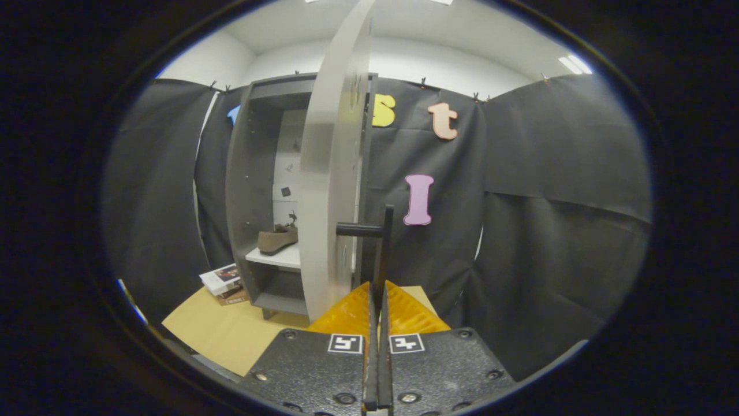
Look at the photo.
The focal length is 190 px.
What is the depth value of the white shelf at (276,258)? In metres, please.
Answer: Somewhere near 0.510 m.
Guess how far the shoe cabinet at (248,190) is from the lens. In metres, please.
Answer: I'd say 0.513 m.
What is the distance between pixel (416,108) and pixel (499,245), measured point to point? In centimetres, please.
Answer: ~102.5 cm
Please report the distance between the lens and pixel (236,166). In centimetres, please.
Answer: Roughly 42.1 cm.
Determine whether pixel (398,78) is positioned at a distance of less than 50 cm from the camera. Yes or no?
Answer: no
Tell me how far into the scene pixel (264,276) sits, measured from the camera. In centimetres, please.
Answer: I'd estimate 62.0 cm.
